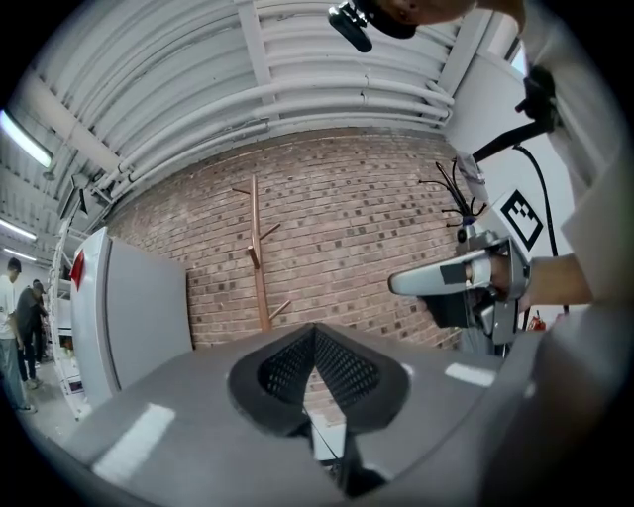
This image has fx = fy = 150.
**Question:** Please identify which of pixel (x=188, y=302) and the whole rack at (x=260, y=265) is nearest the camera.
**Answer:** The whole rack at (x=260, y=265).

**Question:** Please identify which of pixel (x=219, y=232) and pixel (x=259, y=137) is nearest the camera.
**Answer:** Pixel (x=219, y=232).

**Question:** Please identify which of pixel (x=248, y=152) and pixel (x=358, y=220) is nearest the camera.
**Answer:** Pixel (x=358, y=220).

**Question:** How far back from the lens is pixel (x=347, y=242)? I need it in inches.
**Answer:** Approx. 33.5 inches.

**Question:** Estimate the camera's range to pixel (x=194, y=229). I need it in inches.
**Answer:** Approx. 35.1 inches.

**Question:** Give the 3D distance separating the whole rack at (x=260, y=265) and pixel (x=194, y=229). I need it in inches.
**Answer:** Approx. 32.8 inches.

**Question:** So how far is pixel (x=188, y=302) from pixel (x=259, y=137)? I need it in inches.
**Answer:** Approx. 57.9 inches.

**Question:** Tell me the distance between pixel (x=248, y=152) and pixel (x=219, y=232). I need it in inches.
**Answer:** Approx. 30.0 inches.

